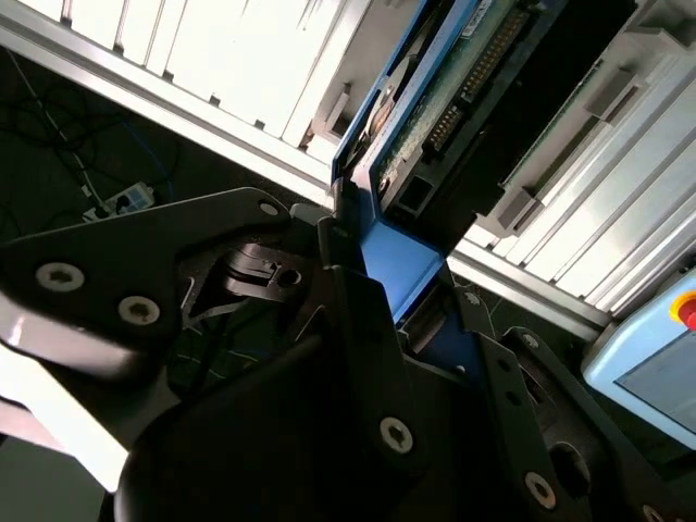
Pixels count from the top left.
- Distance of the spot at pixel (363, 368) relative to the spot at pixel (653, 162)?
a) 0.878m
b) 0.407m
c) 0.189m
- b) 0.407m
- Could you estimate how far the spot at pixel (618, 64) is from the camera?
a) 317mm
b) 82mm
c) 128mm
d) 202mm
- a) 317mm
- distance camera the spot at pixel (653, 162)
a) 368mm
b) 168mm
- a) 368mm
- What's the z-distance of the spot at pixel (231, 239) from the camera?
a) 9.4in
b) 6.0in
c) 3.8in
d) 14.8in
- c) 3.8in
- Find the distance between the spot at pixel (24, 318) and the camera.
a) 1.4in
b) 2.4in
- b) 2.4in
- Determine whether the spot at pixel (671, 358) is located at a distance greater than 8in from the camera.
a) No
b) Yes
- b) Yes
